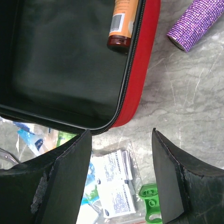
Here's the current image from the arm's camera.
1. What's the distance from my viewpoint to the red wall located at (142, 65) in centimetres?
Around 22.2 centimetres
2. Tell me how far into the scene the surface at (71, 107) sits, measured from the camera. Answer in centimetres.
Around 30.0 centimetres
3. How far from the camera would you say the purple roll located at (198, 21) is in centimetres?
Around 20.7 centimetres
4. delta depth the surface at (63, 106) vs the surface at (11, 208) in centimetres?
Around 24.9 centimetres
5. Pick the farther one: the surface at (37, 72) or the surface at (49, 194).
The surface at (37, 72)
6. The surface at (118, 18) is how far from the camera in centimetres?
Around 22.5 centimetres
7. How much is the distance from the purple roll located at (198, 21) to the red wall located at (142, 65) in centimetres?
Around 8.4 centimetres
8. Using depth, how far is the surface at (63, 106) from the surface at (11, 208) in centimetres?
Around 25.6 centimetres
